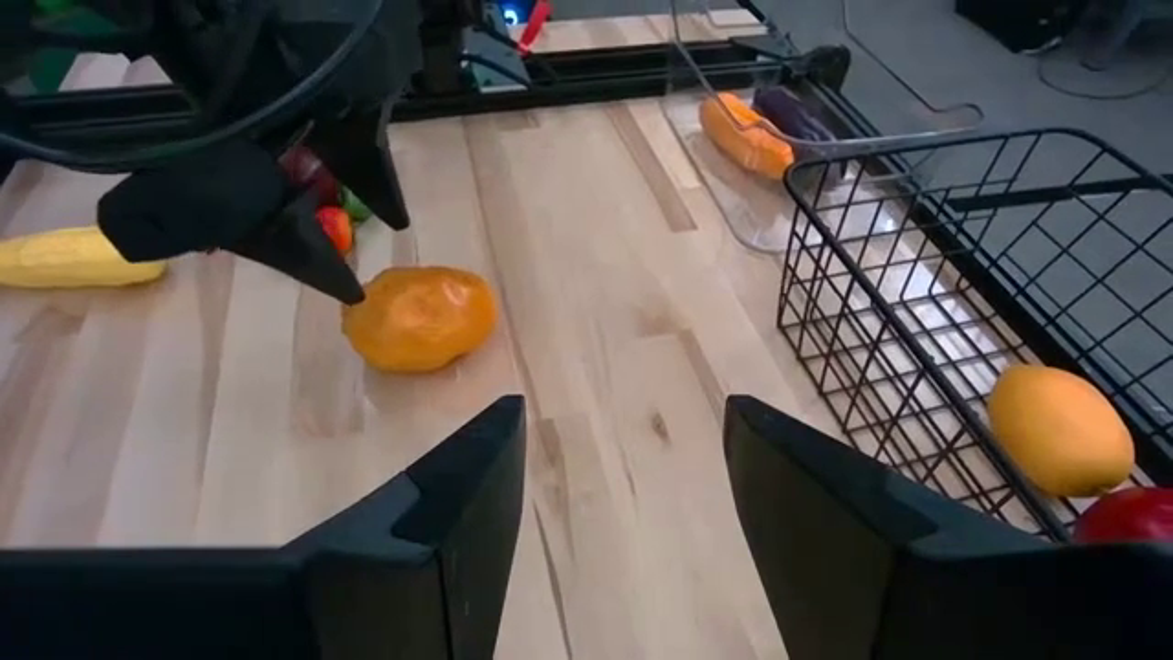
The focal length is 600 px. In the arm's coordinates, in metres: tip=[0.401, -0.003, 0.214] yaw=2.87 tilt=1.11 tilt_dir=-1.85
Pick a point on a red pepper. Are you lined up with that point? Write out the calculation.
Red pepper: at (1129, 516)
Where the gripper would land, going straight down: below the picture
Error right in the picture ~ 0.255 m
Error up in the picture ~ 0.064 m
Picture right, in the arm's axes = (cos(yaw), sin(yaw)) = (cos(2.87), sin(2.87)) = (-0.963, 0.268)
Picture up, in the arm's axes = (-sin(yaw), cos(yaw)) = (-0.268, -0.963)
Move = error right * picture right + error up * picture up = 0.255 * (-0.963, 0.268) + 0.064 * (-0.268, -0.963) = (-0.263, 0.007) m
Goal = tip + move = (0.401, -0.003) + (-0.263, 0.007) = (0.138, 0.004) m
Length of the move = sqrt((-0.263)**2 + 0.007**2) = 0.263 m
Lined up (within 0.02 m)? 0.263 >= 0.02, so no
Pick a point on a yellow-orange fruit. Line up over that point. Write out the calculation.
Yellow-orange fruit: at (1056, 424)
Where the gripper would land, going straight down: below the picture
Error right in the picture ~ 0.247 m
Error up in the picture ~ 0.115 m
Picture right, in the arm's axes = (cos(yaw), sin(yaw)) = (cos(2.87), sin(2.87)) = (-0.963, 0.268)
Picture up, in the arm's axes = (-sin(yaw), cos(yaw)) = (-0.268, -0.963)
Move = error right * picture right + error up * picture up = 0.247 * (-0.963, 0.268) + 0.115 * (-0.268, -0.963) = (-0.269, -0.045) m
Goal = tip + move = (0.401, -0.003) + (-0.269, -0.045) = (0.132, -0.048) m
Length of the move = sqrt((-0.269)**2 + (-0.045)**2) = 0.273 m
Lined up to begin with (within 0.02 m)? 0.273 >= 0.02, so no
